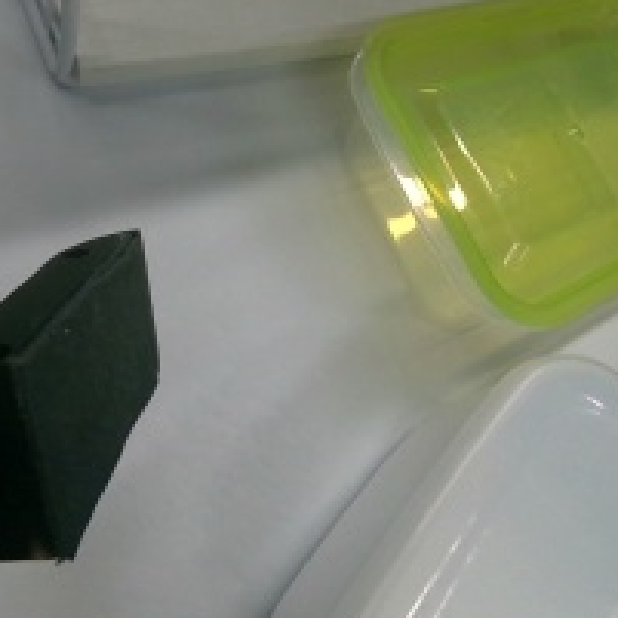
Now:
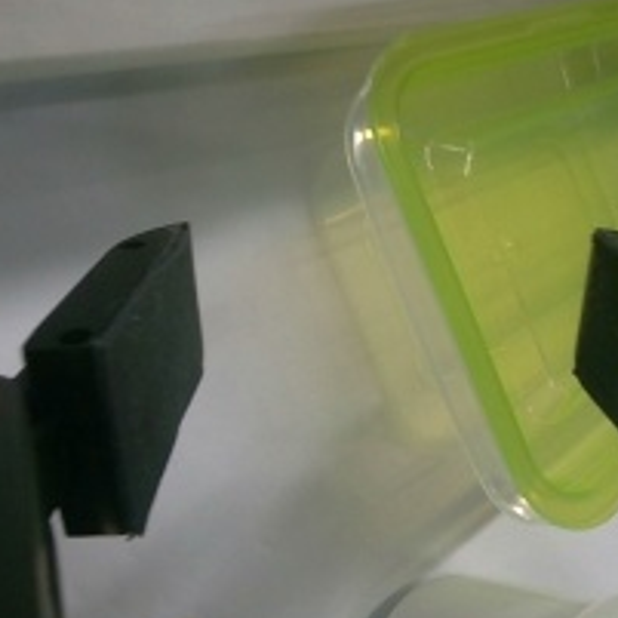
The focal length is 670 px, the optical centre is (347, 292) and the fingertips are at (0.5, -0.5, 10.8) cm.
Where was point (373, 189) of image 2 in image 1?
[382, 137]
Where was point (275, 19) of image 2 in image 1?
[309, 31]
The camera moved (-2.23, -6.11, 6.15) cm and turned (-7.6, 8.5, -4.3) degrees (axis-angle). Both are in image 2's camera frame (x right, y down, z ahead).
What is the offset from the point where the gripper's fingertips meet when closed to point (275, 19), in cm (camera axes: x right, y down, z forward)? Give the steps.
Same point in image 1: (309, 31)
Lens distortion: small
Corrected for the turn = (309, 31) rotated by (7.6, -8.5, 4.3) degrees = (227, -90)
Disparity in y = -90 - 19 = -109 px
Pixels from centre = -90 - 292 = -382 px
Depth = (focal length * move down - pixels from centre * move ahead) / disparity = (670 * (-6.11) - (-382) * 6.15) / (-109) = (-4093.7 - (-2349.3)) / (-109) = -1744.4 / (-109) = 16.0 cm
Right of the camera = (x - centre x) * depth / focal length = (275 - 347) * 16.0 / 670 = -1.7 cm
Down from the camera = (y - centre y) * depth / focal length = (19 - 292) * 16.0 / 670 = -6.5 cm
Offset = (right, down, depth) - fingertips = (-1.7, -6.5, 16.0) - (0.5, -0.5, 10.8) = (-2.2, -6.0, 5.2) cm
If I closed now, would that point be between the fingertips? no
